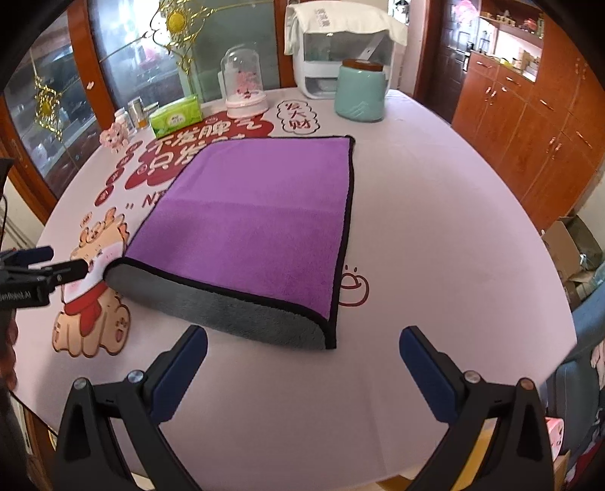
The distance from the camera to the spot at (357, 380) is 0.18 meters.
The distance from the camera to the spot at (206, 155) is 0.36 meters.
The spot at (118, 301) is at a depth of 0.22 meters.
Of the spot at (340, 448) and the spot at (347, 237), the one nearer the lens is the spot at (340, 448).
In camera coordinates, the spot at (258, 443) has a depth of 0.15 meters.
